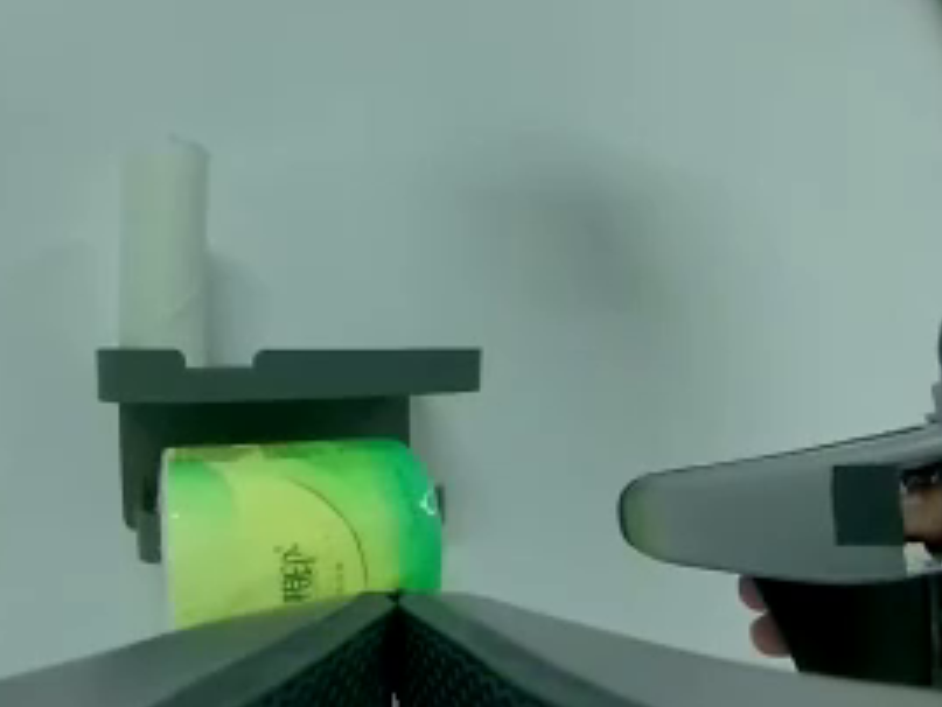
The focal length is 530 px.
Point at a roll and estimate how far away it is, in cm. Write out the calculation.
Location: (299, 530)
Edge pixels: (163, 540), (437, 501)
Apparent span = √((437 − 163)² + (540 − 501)²) = 277 px
Physical span ≈ 10.7 cm
Depth = focal length × physical span / apparent span = 530 × 10.7 / 277 = 20.5 cm
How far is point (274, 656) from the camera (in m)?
0.076
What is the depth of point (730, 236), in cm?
47.1
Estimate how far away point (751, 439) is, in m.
0.468
